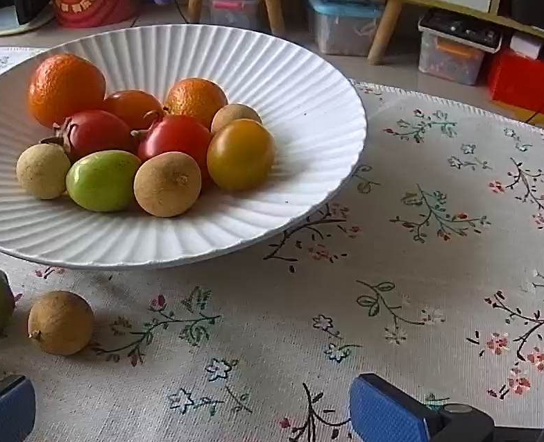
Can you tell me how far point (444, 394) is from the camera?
17.8 cm

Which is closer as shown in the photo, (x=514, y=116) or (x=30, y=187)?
(x=30, y=187)

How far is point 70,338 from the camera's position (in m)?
0.17

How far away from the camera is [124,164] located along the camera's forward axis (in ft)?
0.68

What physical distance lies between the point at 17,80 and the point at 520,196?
0.29 m

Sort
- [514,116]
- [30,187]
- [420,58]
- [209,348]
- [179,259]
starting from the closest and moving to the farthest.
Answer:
[179,259], [209,348], [30,187], [514,116], [420,58]

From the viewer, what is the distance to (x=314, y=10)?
42.43 inches

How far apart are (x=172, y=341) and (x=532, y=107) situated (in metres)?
1.09

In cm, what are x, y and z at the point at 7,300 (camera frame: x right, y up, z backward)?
(-10.0, -2.9, -17.6)

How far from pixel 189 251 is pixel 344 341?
0.231 ft

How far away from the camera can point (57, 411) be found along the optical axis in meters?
0.16

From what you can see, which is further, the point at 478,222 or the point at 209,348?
the point at 478,222

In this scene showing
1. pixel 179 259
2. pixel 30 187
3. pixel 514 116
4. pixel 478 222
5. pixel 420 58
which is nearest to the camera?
pixel 179 259

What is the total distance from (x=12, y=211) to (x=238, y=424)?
124mm

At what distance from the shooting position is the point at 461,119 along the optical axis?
1.042ft

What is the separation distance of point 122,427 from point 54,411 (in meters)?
0.03

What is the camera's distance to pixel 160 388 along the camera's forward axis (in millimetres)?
170

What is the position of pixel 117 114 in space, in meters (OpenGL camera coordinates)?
(-0.076, 0.054, -0.246)

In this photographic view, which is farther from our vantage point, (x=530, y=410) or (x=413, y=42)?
(x=413, y=42)

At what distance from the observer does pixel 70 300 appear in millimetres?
173

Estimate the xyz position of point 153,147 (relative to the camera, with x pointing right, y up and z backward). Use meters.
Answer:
(-0.051, 0.032, -0.219)

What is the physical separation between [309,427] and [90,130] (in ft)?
0.51

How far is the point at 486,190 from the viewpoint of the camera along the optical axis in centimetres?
27.4
